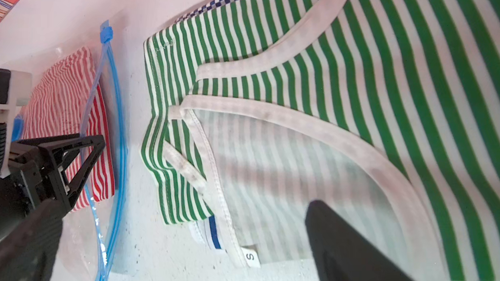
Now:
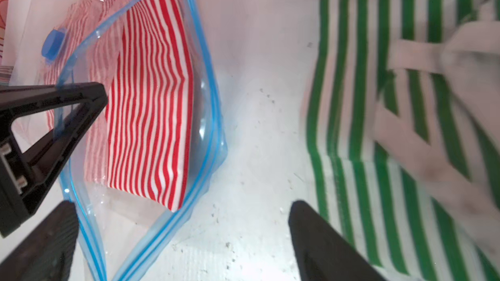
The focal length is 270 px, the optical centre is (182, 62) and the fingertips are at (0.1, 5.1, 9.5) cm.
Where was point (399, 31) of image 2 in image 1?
[176, 100]
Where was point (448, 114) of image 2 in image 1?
[188, 139]
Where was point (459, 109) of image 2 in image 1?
[190, 136]
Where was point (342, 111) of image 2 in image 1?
[155, 144]
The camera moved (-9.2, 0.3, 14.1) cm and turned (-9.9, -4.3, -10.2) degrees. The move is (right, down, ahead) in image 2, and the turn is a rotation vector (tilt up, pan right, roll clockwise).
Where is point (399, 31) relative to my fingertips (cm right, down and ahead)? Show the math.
Match in image 1: (176, 100)
Lens distortion: small
Corrected for the turn = (176, 100) rotated by (9.9, 4.3, 10.2) degrees = (194, 53)
Parallax in x = 194 - 399 = -205 px
Pixels from centre = 194 - 182 = 12 px
Depth = (focal length * move right - pixels from centre * move ahead) / parallax = (270 * (-9.2) - 12 * 14.1) / (-205) = (-2484 - 169.2) / (-205) = -2653.2 / (-205) = 12.9 cm
Right of the camera = (x - centre x) * depth / focal length = (399 - 182) * 12.9 / 270 = 10.4 cm
Down from the camera = (y - centre y) * depth / focal length = (31 - 62) * 12.9 / 270 = -1.5 cm
Offset = (right, down, depth) - fingertips = (10.4, -1.5, 12.9) - (0.1, 5.1, 9.5) = (10.3, -6.6, 3.4) cm
If I closed now, would that point be between the fingertips? no
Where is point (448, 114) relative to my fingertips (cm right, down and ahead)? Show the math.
Match in image 1: (188, 139)
Lens distortion: small
Corrected for the turn = (188, 139) rotated by (9.9, 4.3, 10.2) degrees = (198, 92)
Parallax in x = 198 - 448 = -250 px
Pixels from centre = 198 - 182 = 16 px
Depth = (focal length * move right - pixels from centre * move ahead) / parallax = (270 * (-9.2) - 16 * 14.1) / (-250) = (-2484 - 225.6) / (-250) = -2709.6 / (-250) = 10.8 cm
Right of the camera = (x - centre x) * depth / focal length = (448 - 182) * 10.8 / 270 = 10.6 cm
Down from the camera = (y - centre y) * depth / focal length = (114 - 62) * 10.8 / 270 = 2.1 cm
Offset = (right, down, depth) - fingertips = (10.6, 2.1, 10.8) - (0.1, 5.1, 9.5) = (10.5, -3.0, 1.3) cm
If I closed now, would that point be between the fingertips? no
